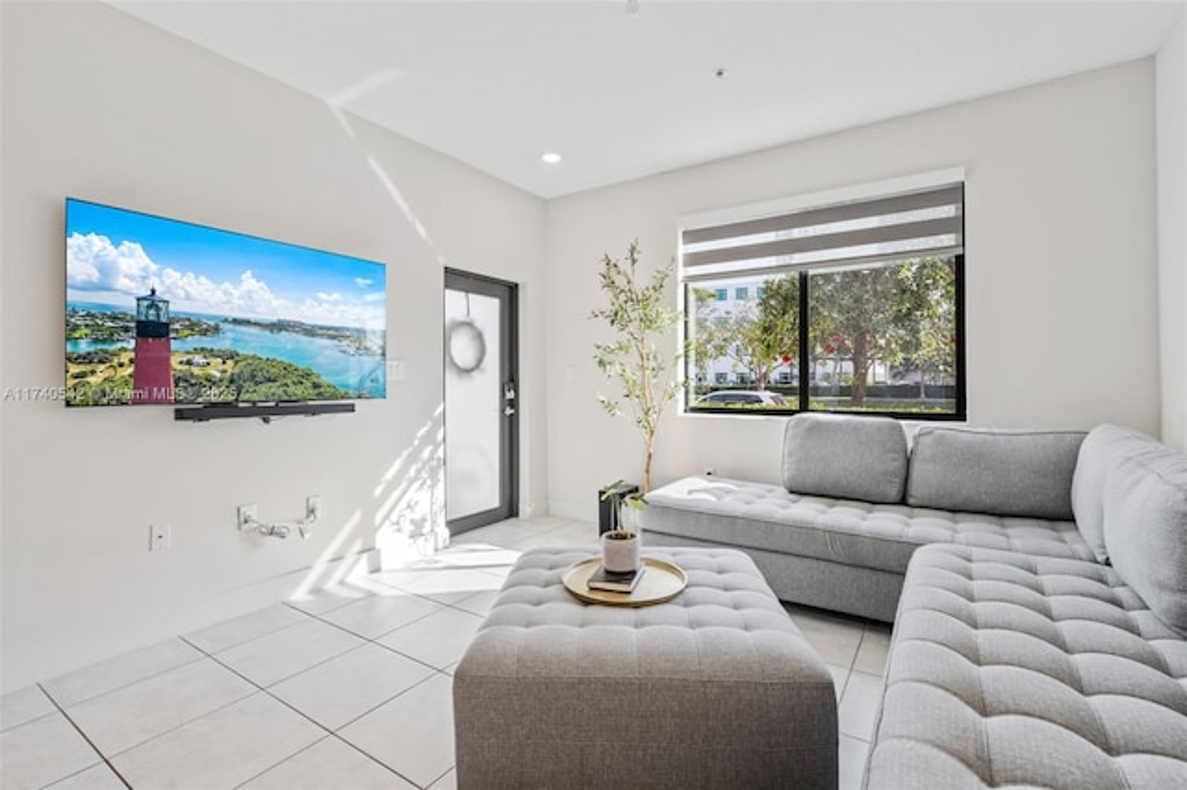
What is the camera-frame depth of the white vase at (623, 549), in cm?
193.8
